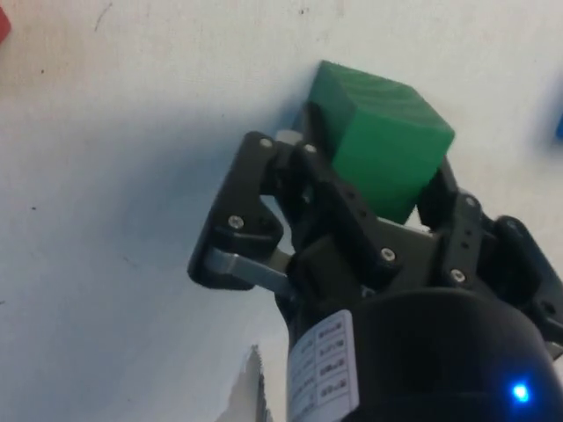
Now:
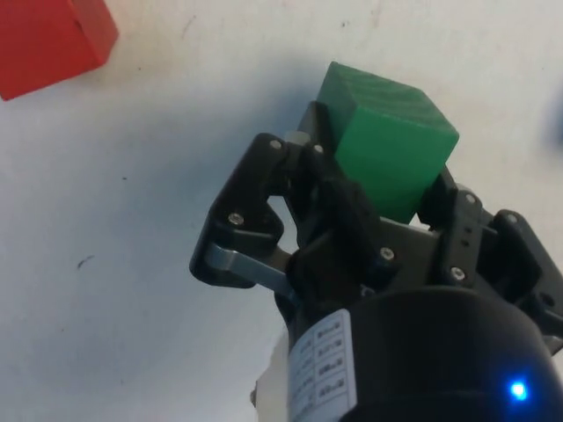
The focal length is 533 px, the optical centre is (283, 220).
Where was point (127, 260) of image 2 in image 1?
[49, 302]
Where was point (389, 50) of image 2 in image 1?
[357, 43]
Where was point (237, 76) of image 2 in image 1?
[172, 78]
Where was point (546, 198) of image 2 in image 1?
[533, 206]
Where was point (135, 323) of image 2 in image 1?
[65, 371]
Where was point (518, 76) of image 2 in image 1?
[506, 71]
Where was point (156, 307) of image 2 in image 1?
[89, 351]
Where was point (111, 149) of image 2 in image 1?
[15, 172]
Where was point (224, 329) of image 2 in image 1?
[174, 369]
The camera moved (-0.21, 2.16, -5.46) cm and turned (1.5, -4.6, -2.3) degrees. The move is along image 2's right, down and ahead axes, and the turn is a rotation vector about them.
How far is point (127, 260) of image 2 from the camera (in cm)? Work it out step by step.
Match in image 1: (49, 302)
Lens distortion: small
Corrected for the turn = (49, 302) rotated by (-1.5, 4.6, 2.3) degrees = (94, 305)
Parallax in y = 305 - 260 = 45 px
Pixels from centre = 305 - 220 = 85 px
Depth = (focal length * move down - pixels from centre * move ahead) / parallax = (533 * 2.16 - 85 * (-5.46)) / 45 = (1151.28 - (-464.1)) / 45 = 1615.38 / 45 = 35.9 cm
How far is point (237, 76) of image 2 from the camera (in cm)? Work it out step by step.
Match in image 1: (172, 78)
Lens distortion: small
Corrected for the turn = (172, 78) rotated by (-1.5, 4.6, 2.3) degrees = (222, 91)
Parallax in x = 222 - 237 = -15 px
Pixels from centre = 222 - 283 = -61 px
Depth = (focal length * move right - pixels from centre * move ahead) / parallax = (533 * (-0.21) - (-61) * (-5.46)) / (-15) = (-111.93 - 333.06) / (-15) = -444.99 / (-15) = 29.7 cm
